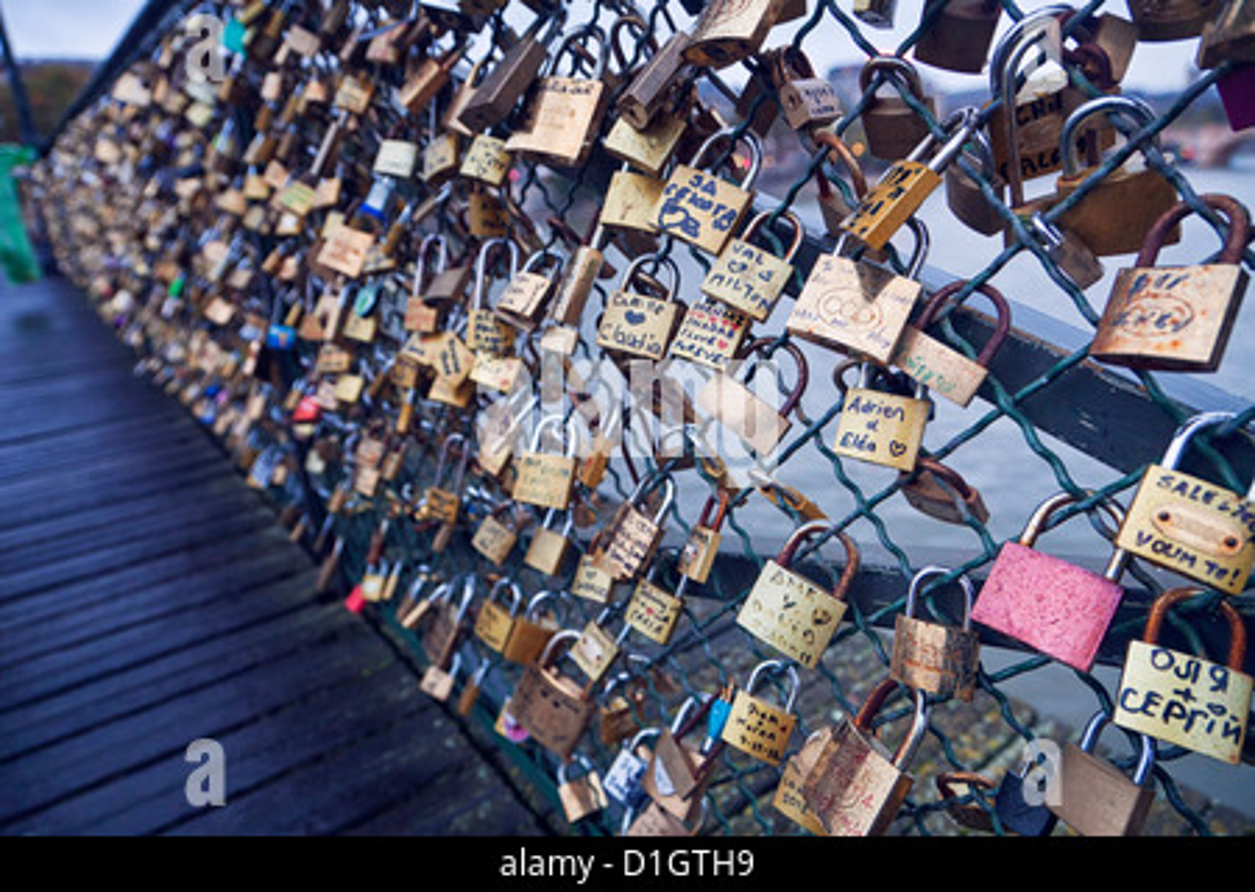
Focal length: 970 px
[request] Estimate the true distance between the brass padlock at <1114, 190> and the spot at <1089, 193>.
[reply] 0.8 cm.
[request] Estimate the true distance between the padlock shackle at <980, 291> and the padlock at <1052, 592>.
A) 71.8 cm
B) 38.9 cm
C) 21.1 cm
D) 11.4 cm
[reply] D
[request] Estimate the true distance between the spot at <1169, 505> and the spot at <1189, 433>.
A) 18.1 cm
B) 9.4 cm
C) 2.5 cm
D) 4.9 cm
[reply] C
